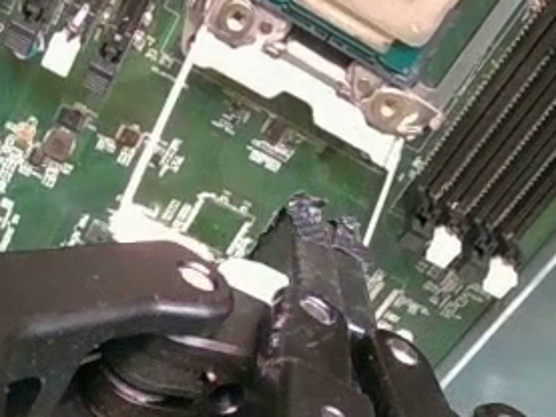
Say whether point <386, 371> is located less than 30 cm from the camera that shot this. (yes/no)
yes

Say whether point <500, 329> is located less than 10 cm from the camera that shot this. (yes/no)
no

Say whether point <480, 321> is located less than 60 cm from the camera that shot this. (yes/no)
yes

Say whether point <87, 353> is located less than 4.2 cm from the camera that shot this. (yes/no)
no

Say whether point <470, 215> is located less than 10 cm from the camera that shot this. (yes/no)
no

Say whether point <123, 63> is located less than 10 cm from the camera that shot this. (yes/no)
no

